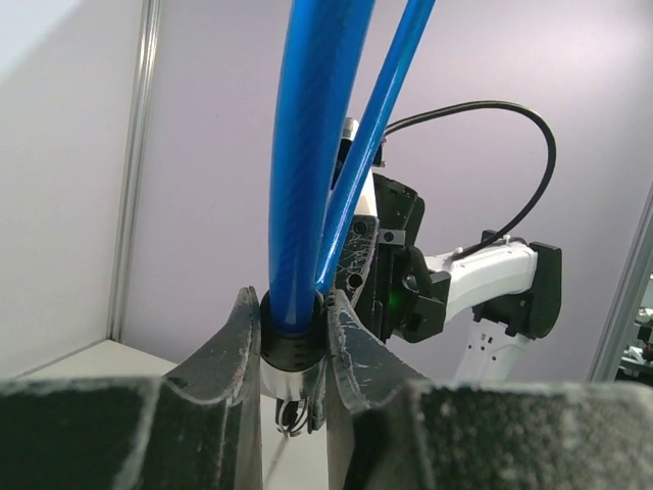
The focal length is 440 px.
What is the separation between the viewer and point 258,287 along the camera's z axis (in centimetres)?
96.7

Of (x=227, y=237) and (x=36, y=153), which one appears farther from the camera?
(x=227, y=237)

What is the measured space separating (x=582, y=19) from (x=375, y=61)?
35.3cm

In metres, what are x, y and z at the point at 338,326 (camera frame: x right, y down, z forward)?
(0.003, 0.020, 0.111)

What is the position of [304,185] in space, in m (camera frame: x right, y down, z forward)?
(-0.005, -0.012, 0.090)

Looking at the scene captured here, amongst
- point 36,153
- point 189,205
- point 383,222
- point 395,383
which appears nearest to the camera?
point 395,383

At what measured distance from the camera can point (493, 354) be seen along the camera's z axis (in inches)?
21.83

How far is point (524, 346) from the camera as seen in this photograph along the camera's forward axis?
55.3 centimetres

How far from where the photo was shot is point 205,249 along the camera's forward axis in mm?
990

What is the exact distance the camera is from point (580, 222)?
809mm

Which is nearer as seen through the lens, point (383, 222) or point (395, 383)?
point (395, 383)

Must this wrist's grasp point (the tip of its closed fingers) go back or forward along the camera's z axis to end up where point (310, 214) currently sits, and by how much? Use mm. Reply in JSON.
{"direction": "back", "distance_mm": 53}

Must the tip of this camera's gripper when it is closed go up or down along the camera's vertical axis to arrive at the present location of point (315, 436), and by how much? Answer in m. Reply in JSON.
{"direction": "down", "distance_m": 0.341}

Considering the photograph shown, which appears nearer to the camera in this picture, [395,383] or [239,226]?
[395,383]

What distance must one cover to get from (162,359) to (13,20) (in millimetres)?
704

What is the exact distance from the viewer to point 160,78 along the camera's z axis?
0.96m

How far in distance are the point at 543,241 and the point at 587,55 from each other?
32.8 cm

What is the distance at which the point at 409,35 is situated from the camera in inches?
7.40

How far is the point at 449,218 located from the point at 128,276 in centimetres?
75.4

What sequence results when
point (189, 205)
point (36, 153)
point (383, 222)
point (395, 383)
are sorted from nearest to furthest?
point (395, 383), point (383, 222), point (36, 153), point (189, 205)

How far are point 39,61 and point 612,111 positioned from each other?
3.248ft

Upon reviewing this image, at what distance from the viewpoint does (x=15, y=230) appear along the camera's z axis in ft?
2.45

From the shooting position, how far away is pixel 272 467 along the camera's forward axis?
713 mm

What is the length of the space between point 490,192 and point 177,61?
2.353ft

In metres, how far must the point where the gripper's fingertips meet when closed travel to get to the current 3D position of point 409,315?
0.24

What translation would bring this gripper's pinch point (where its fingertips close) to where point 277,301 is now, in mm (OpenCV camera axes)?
(-4, -3, -33)

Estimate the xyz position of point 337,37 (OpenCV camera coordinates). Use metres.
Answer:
(0.002, -0.034, 0.071)
